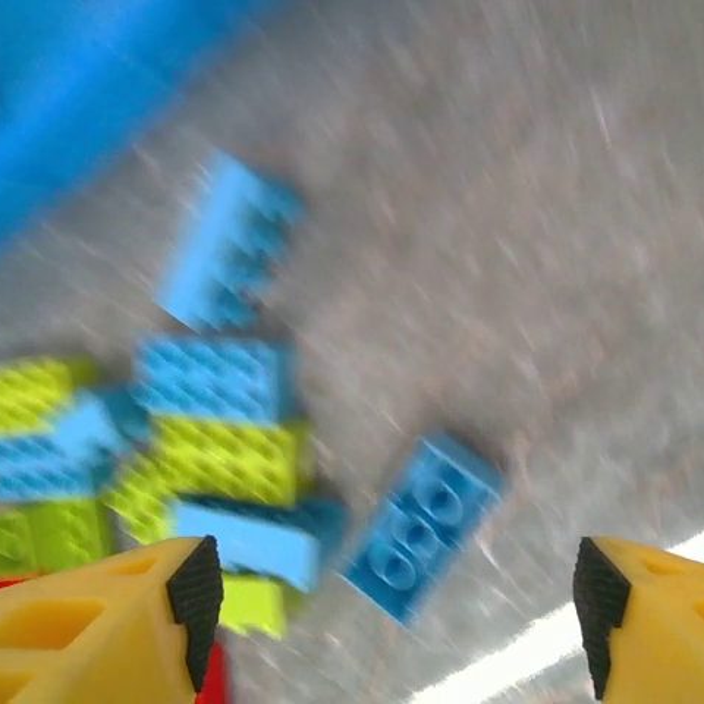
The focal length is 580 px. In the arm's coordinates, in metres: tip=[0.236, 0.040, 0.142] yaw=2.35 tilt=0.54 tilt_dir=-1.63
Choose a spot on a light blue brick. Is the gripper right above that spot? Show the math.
Light blue brick: pixel (445, 490)
Where the gripper would land: (523, 424)
Offset right in the image ≈ -0.024 m
Offset up in the image ≈ -0.021 m
Image right, in the arm's axes = (cos(yaw), sin(yaw)) = (cos(2.35), sin(2.35)) = (-0.703, 0.711)
Image up, in the arm's axes = (-sin(yaw), cos(yaw)) = (-0.711, -0.703)
Move = offset right · image right + offset up · image up = -0.024 · (-0.703, 0.711) + (-0.021) · (-0.711, -0.703) = (0.032, -0.002) m
Goal = tip + move = (0.236, 0.040) + (0.032, -0.002) = (0.268, 0.038) m
Distance to move = √(0.032² + (-0.002)²) = 0.032 m
Lined up (within 0.02 m)? 0.032 ≥ 0.02, so no
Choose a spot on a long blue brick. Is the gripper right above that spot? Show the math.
Long blue brick: pixel (236, 380)
Where the gripper would land: (523, 424)
Offset right in the image ≈ -0.109 m
Offset up in the image ≈ 0.013 m
Image right, in the arm's axes = (cos(yaw), sin(yaw)) = (cos(2.35), sin(2.35)) = (-0.703, 0.711)
Image up, in the arm's axes = (-sin(yaw), cos(yaw)) = (-0.711, -0.703)
Move = offset right · image right + offset up · image up = -0.109 · (-0.703, 0.711) + 0.013 · (-0.711, -0.703) = (0.067, -0.087) m
Goal = tip + move = (0.236, 0.040) + (0.067, -0.087) = (0.303, -0.047) m
Distance to move = √(0.067² + (-0.087)²) = 0.110 m
Lined up (within 0.02 m)? 0.110 ≥ 0.02, so no
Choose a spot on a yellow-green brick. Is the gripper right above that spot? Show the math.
Yellow-green brick: pixel (15, 396)
Where the gripper would land: (523, 424)
Offset right in the image ≈ -0.234 m
Offset up in the image ≈ 0.001 m
Image right, in the arm's axes = (cos(yaw), sin(yaw)) = (cos(2.35), sin(2.35)) = (-0.703, 0.711)
Image up, in the arm's axes = (-sin(yaw), cos(yaw)) = (-0.711, -0.703)
Move = offset right · image right + offset up · image up = -0.234 · (-0.703, 0.711) + 0.001 · (-0.711, -0.703) = (0.164, -0.167) m
Goal = tip + move = (0.236, 0.040) + (0.164, -0.167) = (0.400, -0.127) m
Distance to move = √(0.164² + (-0.167)²) = 0.234 m
Lined up (within 0.02 m)? 0.234 ≥ 0.02, so no
